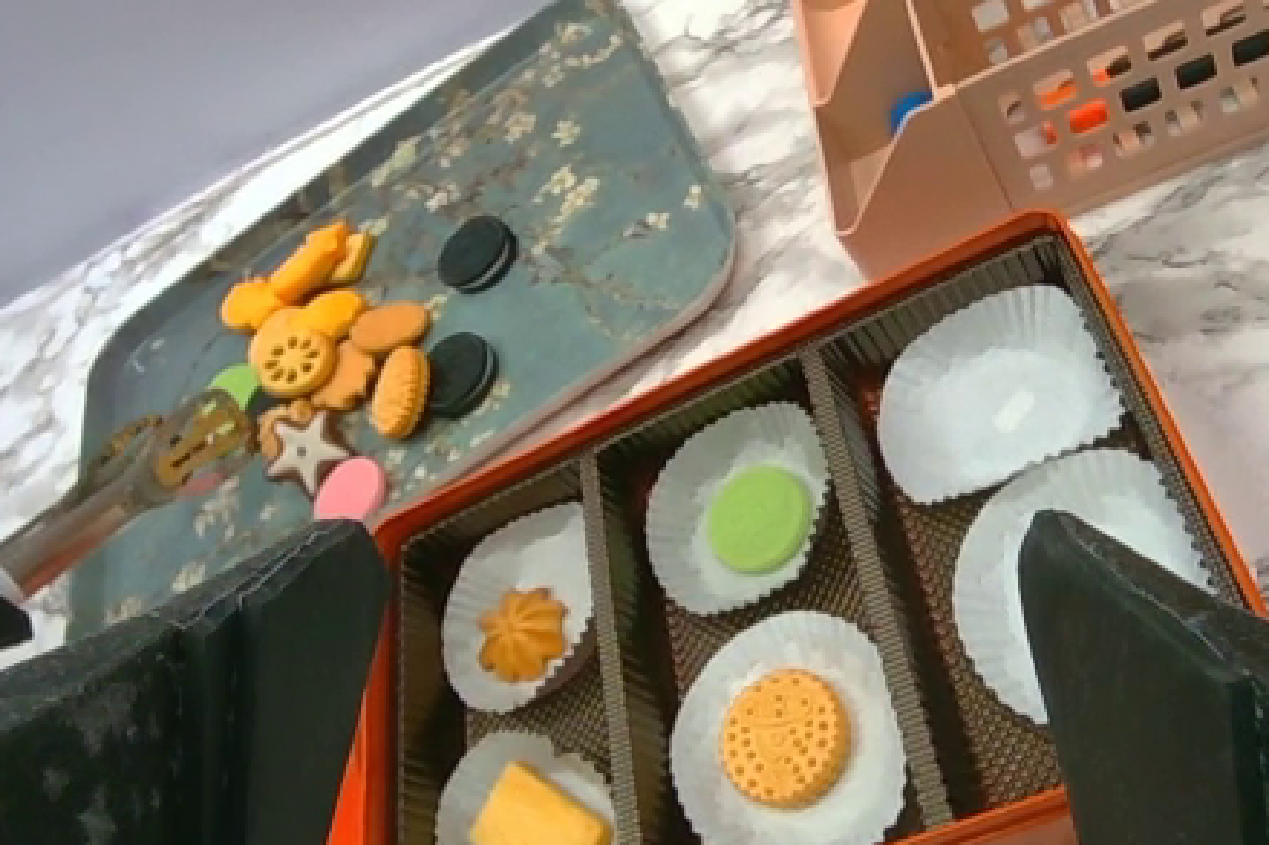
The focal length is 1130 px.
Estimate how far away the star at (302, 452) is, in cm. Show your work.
True size ≈ 4.3 cm
Endpoints: (278, 477), (333, 422)
Size in pixels = √((333 - 278)² + (477 - 422)²) = 78 px
Distance = focal length × true size / size in pixels = 1130 × 4.3 / 78 = 62.3 cm
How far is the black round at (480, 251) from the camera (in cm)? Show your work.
True size ≈ 4.5 cm
Endpoints: (448, 284), (505, 226)
Size in pixels = √((505 - 448)² + (284 - 226)²) = 81 px
Distance = focal length × true size / size in pixels = 1130 × 4.5 / 81 = 62.8 cm
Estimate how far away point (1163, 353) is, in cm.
42.0
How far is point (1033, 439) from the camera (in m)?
0.420
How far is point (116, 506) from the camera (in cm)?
52.9
